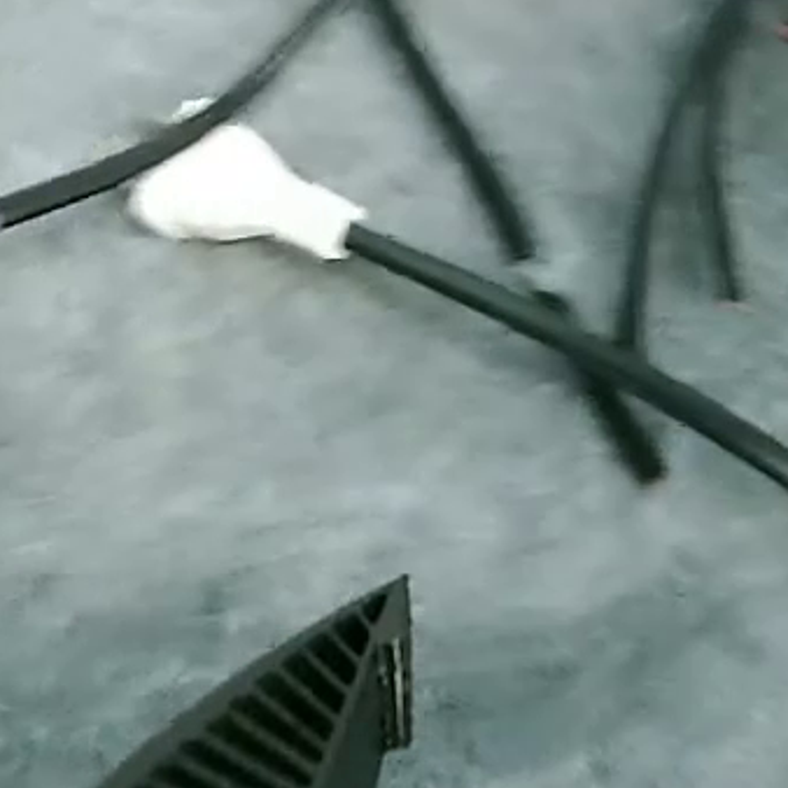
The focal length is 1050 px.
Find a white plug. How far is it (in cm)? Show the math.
Position in the image: (220, 192)
Opposite edges: (148, 174), (345, 199)
Apparent size = sqrt((345 - 148)^2 + (199 - 174)^2) = 199 px
True size ≈ 3.6 cm
Depth = focal length * true size / apparent size = 1050 * 3.6 / 199 = 19.0 cm
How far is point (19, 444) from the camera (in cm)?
19.3
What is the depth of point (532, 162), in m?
0.183
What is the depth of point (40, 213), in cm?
17.5
